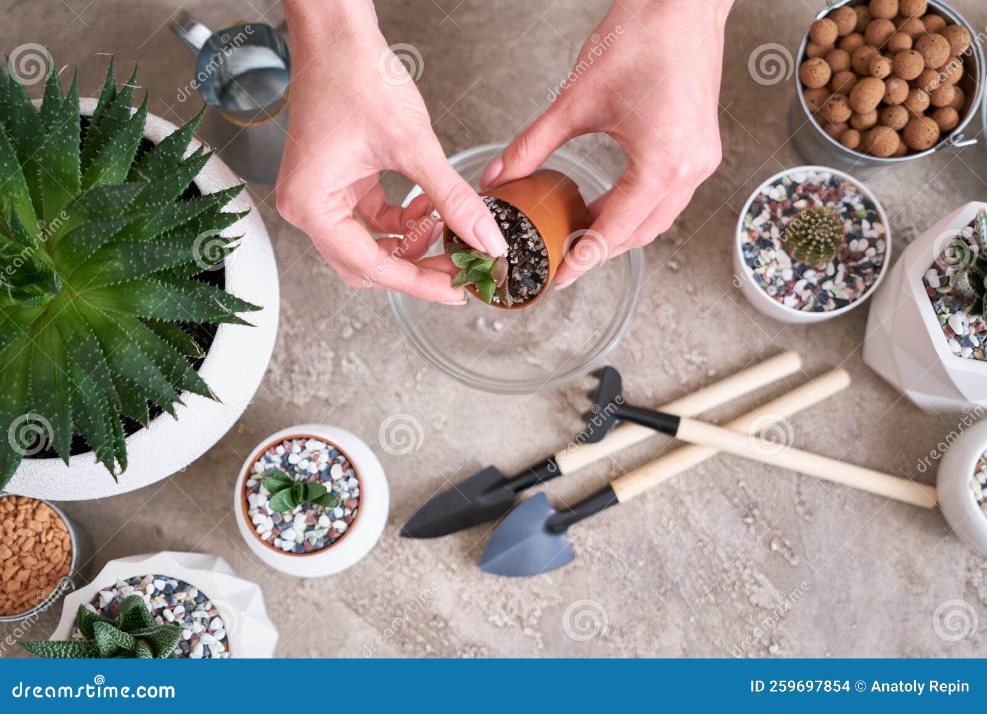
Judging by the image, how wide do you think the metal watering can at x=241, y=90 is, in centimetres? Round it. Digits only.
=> 6
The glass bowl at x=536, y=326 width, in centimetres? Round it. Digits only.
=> 14
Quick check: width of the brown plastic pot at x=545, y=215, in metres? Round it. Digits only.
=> 0.05
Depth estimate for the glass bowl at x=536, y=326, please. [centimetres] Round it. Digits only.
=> 58
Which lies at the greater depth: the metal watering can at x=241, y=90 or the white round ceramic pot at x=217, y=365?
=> metal watering can
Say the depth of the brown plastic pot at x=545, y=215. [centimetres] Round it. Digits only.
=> 47
